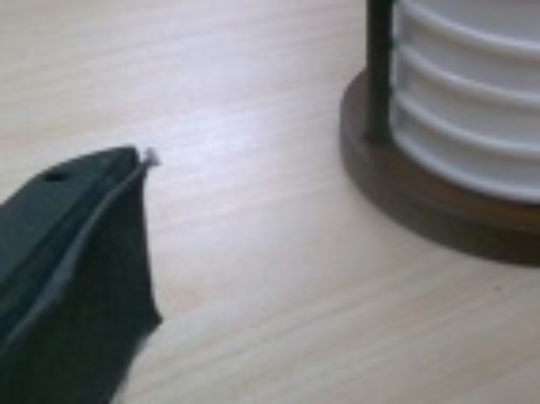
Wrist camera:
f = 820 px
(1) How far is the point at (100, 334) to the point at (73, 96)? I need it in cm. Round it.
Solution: 19
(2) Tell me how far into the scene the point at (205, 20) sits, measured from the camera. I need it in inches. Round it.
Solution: 12
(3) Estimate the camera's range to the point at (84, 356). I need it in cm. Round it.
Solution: 8
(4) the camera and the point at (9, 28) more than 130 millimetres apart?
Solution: yep
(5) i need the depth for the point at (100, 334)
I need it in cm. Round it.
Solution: 9
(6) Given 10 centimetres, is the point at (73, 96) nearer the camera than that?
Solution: nope
